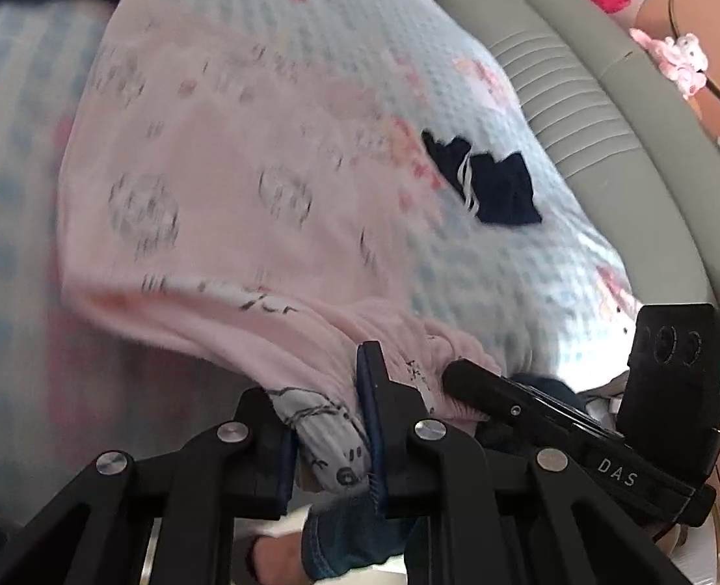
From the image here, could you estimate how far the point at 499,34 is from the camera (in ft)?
3.42

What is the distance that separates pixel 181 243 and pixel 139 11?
17.6 centimetres

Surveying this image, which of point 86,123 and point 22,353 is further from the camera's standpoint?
point 86,123

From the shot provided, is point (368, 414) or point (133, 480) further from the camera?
point (368, 414)

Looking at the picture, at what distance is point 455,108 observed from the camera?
0.66 meters

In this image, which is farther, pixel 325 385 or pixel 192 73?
pixel 192 73

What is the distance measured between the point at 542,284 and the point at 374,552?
391 millimetres

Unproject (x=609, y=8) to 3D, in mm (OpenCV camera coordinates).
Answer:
(898, -929, 918)

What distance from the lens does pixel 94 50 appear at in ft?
0.56

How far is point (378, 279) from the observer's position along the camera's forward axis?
0.887 feet

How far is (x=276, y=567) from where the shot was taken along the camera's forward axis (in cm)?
43.6

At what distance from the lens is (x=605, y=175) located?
81.8cm

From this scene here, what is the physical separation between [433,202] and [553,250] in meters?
0.24

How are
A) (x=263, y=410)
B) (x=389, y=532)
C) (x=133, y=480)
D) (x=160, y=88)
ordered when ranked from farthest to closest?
(x=389, y=532) > (x=160, y=88) > (x=263, y=410) > (x=133, y=480)

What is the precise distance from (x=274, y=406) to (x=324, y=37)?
482mm

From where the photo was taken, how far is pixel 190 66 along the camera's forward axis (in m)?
0.20

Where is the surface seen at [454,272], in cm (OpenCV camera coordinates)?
(8.5, -1.7, 35.4)

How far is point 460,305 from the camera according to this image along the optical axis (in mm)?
340

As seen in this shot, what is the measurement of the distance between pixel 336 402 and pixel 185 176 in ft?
0.47

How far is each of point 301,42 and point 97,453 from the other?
423 millimetres

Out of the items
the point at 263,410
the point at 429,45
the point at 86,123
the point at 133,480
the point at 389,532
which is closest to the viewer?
the point at 133,480

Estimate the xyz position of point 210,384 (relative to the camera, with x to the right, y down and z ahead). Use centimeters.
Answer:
(-6.6, 4.2, 16.7)

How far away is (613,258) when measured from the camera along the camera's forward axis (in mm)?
692
